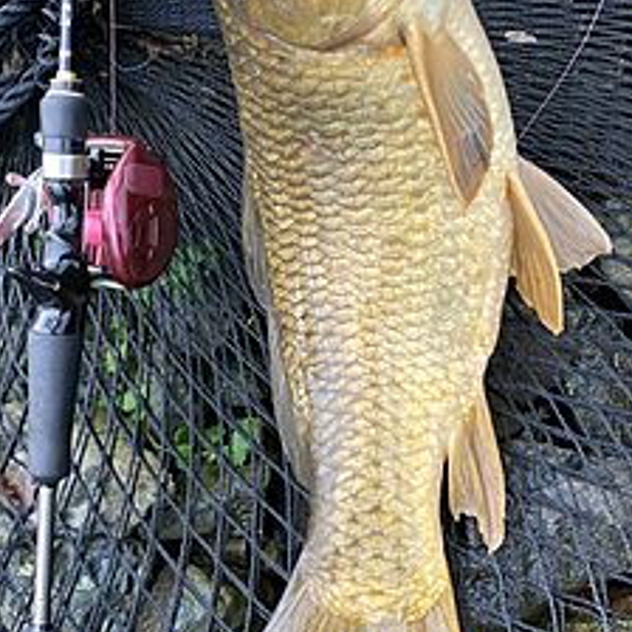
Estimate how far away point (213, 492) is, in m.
0.703
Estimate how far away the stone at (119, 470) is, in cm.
70.3
